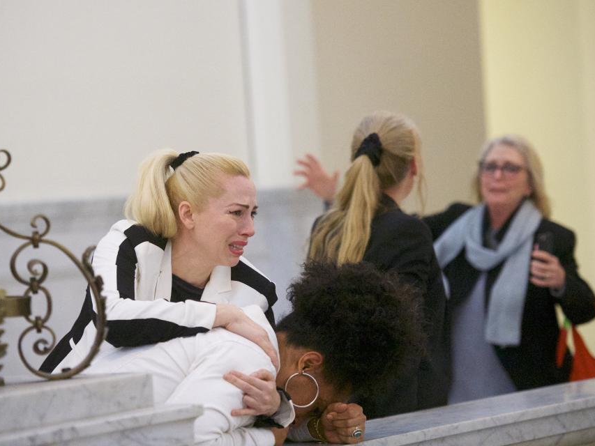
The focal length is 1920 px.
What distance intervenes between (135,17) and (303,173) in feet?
10.2

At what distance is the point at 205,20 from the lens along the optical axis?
12724 millimetres

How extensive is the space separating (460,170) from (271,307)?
905 cm

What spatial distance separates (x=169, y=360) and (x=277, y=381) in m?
0.48

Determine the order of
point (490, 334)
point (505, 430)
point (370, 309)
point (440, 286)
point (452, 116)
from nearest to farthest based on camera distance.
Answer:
1. point (370, 309)
2. point (505, 430)
3. point (440, 286)
4. point (490, 334)
5. point (452, 116)

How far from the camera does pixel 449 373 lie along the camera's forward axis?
6999 millimetres

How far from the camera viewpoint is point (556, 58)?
17.9 m

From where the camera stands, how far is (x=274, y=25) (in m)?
12.9

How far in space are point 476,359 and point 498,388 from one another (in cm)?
28

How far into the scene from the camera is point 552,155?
18013mm

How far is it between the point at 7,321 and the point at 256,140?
3135 mm

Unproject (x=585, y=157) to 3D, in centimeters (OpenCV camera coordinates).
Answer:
(266, -60, 1776)

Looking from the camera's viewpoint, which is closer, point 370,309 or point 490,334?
point 370,309

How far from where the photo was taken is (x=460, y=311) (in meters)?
9.57

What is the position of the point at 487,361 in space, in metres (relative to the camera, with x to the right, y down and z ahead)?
(0.92, 0.67, 9.32)

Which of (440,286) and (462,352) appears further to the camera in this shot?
(462,352)

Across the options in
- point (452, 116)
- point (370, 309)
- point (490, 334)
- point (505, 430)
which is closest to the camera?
point (370, 309)

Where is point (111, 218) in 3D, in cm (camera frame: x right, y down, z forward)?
(-109, -3, 1124)

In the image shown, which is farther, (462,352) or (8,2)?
(8,2)

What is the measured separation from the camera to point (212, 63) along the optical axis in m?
12.8

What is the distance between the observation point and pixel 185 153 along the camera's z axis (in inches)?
220

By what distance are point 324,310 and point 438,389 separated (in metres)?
2.03

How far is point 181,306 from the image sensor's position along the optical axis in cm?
465
